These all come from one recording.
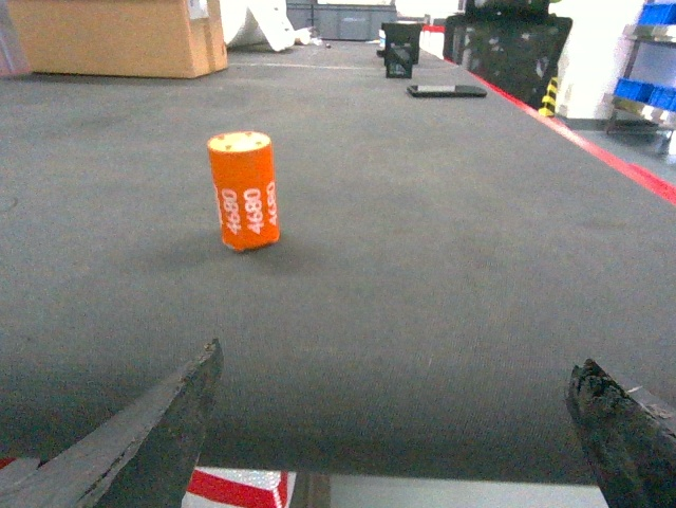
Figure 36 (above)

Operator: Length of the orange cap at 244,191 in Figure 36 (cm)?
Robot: approx. 8.7 cm
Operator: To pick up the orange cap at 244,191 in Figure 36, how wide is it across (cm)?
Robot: approx. 4.3 cm
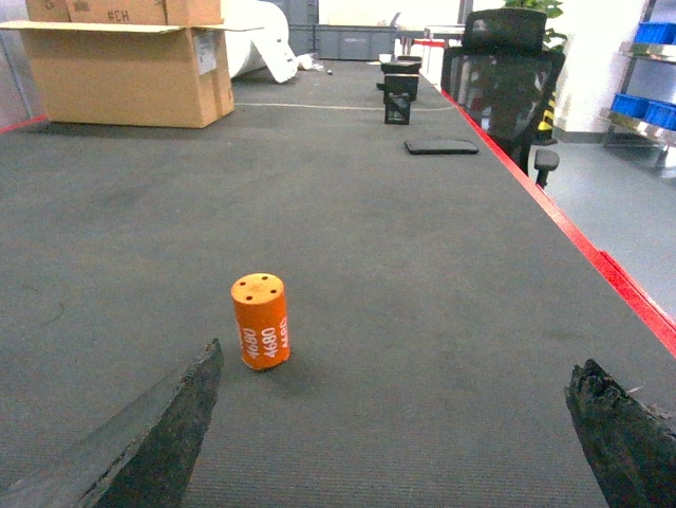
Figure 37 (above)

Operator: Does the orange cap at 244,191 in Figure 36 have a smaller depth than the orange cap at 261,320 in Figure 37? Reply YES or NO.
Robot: YES
